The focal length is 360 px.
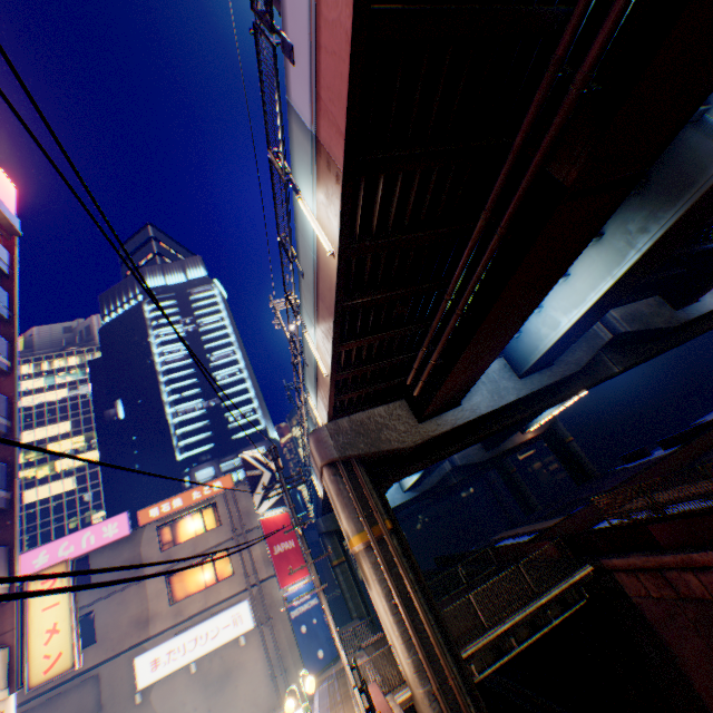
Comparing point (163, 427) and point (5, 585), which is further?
point (163, 427)

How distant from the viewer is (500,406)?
15586mm

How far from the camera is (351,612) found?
33.1m

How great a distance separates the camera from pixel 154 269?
69812mm

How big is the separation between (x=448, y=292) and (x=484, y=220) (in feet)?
7.47

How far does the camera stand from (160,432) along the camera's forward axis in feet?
175

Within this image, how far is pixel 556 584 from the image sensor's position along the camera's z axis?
14.7 m

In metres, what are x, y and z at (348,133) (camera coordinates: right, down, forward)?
(-0.12, -3.21, 5.12)

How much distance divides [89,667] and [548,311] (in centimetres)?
2862

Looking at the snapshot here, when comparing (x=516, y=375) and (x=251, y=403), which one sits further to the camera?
(x=251, y=403)

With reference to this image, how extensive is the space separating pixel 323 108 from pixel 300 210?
292cm

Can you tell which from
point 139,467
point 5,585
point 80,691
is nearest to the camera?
point 5,585

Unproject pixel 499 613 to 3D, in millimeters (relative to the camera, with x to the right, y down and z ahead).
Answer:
(5575, 10000, 13883)

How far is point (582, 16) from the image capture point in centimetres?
472

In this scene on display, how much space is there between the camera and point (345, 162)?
5.48 meters

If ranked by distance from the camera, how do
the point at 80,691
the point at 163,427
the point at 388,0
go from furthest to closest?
the point at 163,427 > the point at 80,691 > the point at 388,0

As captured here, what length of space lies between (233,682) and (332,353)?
67.3ft

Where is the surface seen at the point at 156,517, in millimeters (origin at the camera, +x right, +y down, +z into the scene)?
(-12718, 10238, 22672)

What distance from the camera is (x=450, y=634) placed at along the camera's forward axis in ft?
40.5

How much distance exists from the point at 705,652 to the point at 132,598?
86.3 feet

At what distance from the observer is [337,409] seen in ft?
48.2

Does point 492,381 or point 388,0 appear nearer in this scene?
point 388,0

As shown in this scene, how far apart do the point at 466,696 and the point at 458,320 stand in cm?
1150
